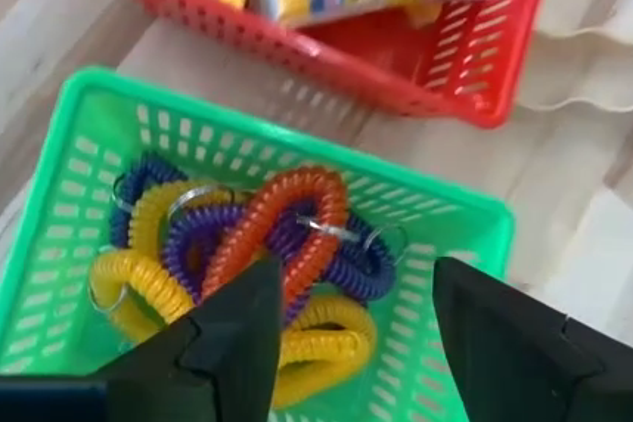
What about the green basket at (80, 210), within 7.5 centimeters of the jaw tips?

No

